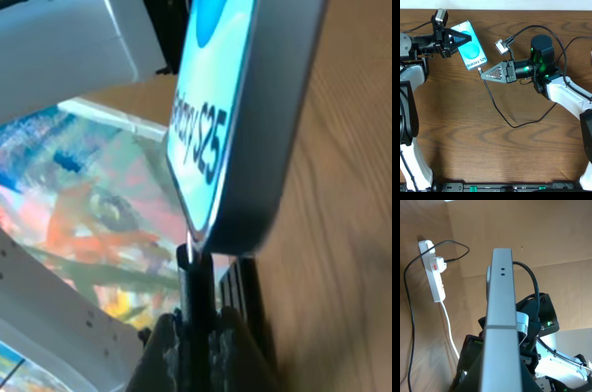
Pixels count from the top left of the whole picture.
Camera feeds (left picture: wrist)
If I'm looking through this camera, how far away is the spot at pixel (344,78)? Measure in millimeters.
525 millimeters

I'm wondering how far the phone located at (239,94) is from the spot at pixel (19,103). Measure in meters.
0.236 meters

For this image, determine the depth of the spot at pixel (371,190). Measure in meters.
0.423 meters

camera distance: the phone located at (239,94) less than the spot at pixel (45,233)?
Yes

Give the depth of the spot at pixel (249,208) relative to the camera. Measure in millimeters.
55 millimeters

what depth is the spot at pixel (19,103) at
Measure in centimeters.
25.9 centimeters

